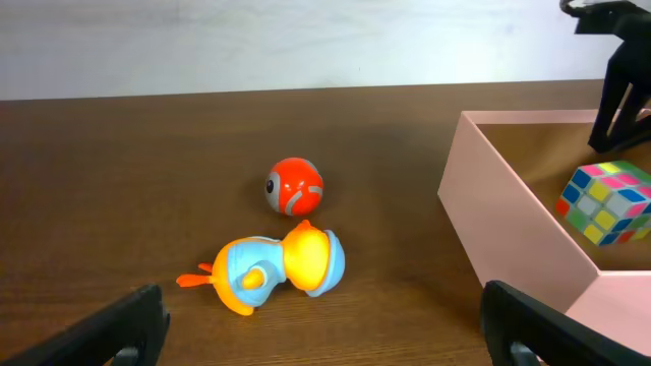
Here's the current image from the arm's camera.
If the gripper swept sideways toward the orange-and-blue duck toy, which of its sides, right or left, would the gripper reach last, as seen from the camera?
a. left
b. right
a. left
If the camera wanted to lean toward the cube at pixel (604, 201), which way would it lean, right or left?
a. left
b. right
b. right
Which direction, left or right, in the camera's frame, would you tell someone to slide the gripper so it sits level with the orange-and-blue duck toy side to side?
a. right
b. left
b. left
Is it wrong to say that the red ball sits right of the cube at pixel (604, 201) from the camera's point of view?
a. no
b. yes
b. yes
If y counts upward from the bottom of the image, does min(y of the orange-and-blue duck toy, y of the cube at pixel (604, 201)) equal the y of the orange-and-blue duck toy?
a. yes
b. no
a. yes
